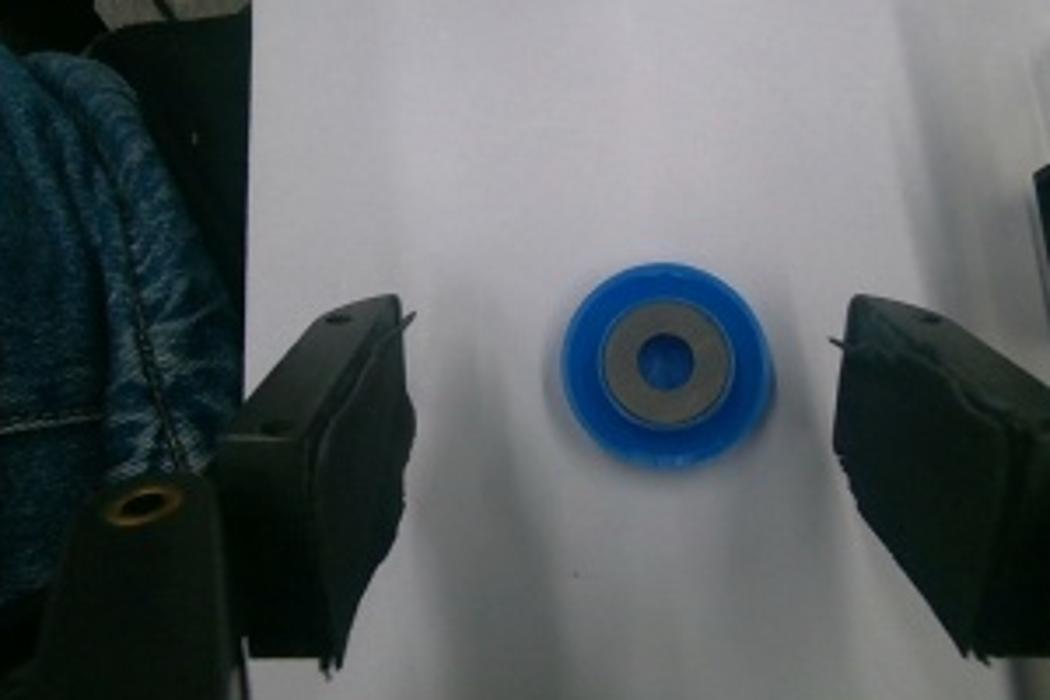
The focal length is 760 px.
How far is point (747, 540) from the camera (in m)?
0.11
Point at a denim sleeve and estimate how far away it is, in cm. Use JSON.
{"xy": [29, 358], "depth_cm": 16.3}
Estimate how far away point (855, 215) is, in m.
0.12
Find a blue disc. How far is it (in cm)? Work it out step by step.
Position in the image: (666, 369)
Endpoints: (592, 293), (738, 439)
Size in the image = √((738 - 592)² + (439 - 293)²) = 206 px
Physical size ≈ 2.9 cm
Depth = focal length · physical size / size in the image = 760 · 2.9 / 206 = 10.7 cm
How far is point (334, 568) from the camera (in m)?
0.07
